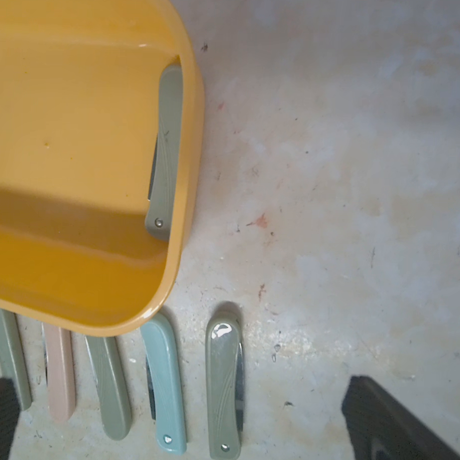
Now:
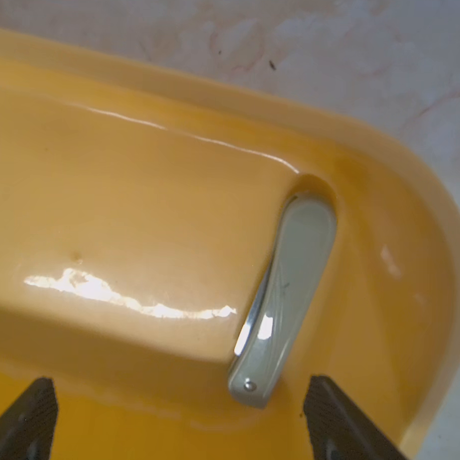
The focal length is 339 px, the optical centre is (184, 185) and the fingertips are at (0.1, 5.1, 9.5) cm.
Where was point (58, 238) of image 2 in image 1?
[38, 135]
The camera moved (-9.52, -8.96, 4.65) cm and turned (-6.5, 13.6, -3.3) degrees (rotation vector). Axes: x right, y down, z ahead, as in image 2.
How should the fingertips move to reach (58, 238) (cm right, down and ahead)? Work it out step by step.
Match in image 1: (38, 135)
Lens distortion: small
Without the rotation = (38, 135) rotated by (6.5, -13.6, 3.3) degrees = (-71, 71)
Parallax in y = 71 − 238 = -167 px
Pixels from centre = 71 − 185 = -114 px
Depth = (focal length × move down − pixels from centre × move ahead) ÷ parallax = (339 × (-8.96) − (-114) × 4.65) ÷ (-167) = (-3037.44 − (-530.1)) ÷ (-167) = -2507.34 ÷ (-167) = 15.0 cm
Right of the camera = (x − centre x) × depth ÷ focal length = (58 − 184) × 15.0 ÷ 339 = -5.6 cm
Down from the camera = (y − centre y) × depth ÷ focal length = (238 − 185) × 15.0 ÷ 339 = 2.3 cm
From the fingertips = (right, down, depth) − fingertips = (-5.6, 2.3, 15.0) − (0.1, 5.1, 9.5) = (-5.7, -2.8, 5.5) cm
If I closed now, would that point be between the fingertips? no
